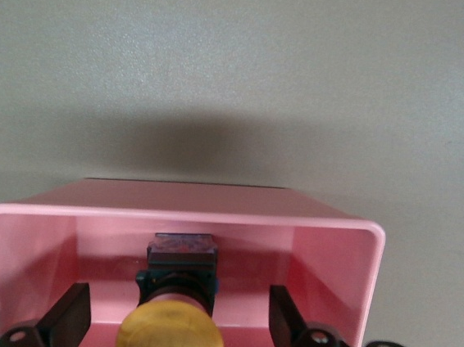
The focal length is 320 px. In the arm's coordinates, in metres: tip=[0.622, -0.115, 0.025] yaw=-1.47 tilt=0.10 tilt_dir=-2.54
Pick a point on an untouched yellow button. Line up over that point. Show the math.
Untouched yellow button: at (170, 340)
Going straight down, the gripper lands at: (183, 267)
Error right in the image: about -0.003 m
Error up in the image: about 0.015 m, ignoring height (the point only appears below the landing spot because of the viewpoint)
Image right, in the arm's axes = (cos(yaw), sin(yaw)) = (cos(-1.47), sin(-1.47)) = (0.101, -0.995)
Image up, in the arm's axes = (-sin(yaw), cos(yaw)) = (0.995, 0.101)
Move = error right * image right + error up * image up = -0.003 * (0.101, -0.995) + 0.015 * (0.995, 0.101) = (0.015, 0.005) m
New position = tip + move = (0.622, -0.115) + (0.015, 0.005) = (0.637, -0.110) m
Distance to move = sqrt(0.015^2 + 0.005^2) = 0.016 m
Already lined up (within 0.02 m)? 0.016 < 0.02, so yes
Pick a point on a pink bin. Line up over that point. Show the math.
Pink bin: at (340, 259)
Going straight down, the gripper lands at: (183, 267)
Error right in the image: about 0.071 m
Error up in the image: about 0.027 m
Image right, in the arm's axes = (cos(yaw), sin(yaw)) = (cos(-1.47), sin(-1.47)) = (0.101, -0.995)
Image up, in the arm's axes = (-sin(yaw), cos(yaw)) = (0.995, 0.101)
Move = error right * image right + error up * image up = 0.071 * (0.101, -0.995) + 0.027 * (0.995, 0.101) = (0.034, -0.068) m
New position = tip + move = (0.622, -0.115) + (0.034, -0.068) = (0.656, -0.183) m
Distance to move = sqrt(0.034^2 + (-0.068)^2) = 0.076 m
Already lined up (within 0.02 m)? 0.076 >= 0.02, so no
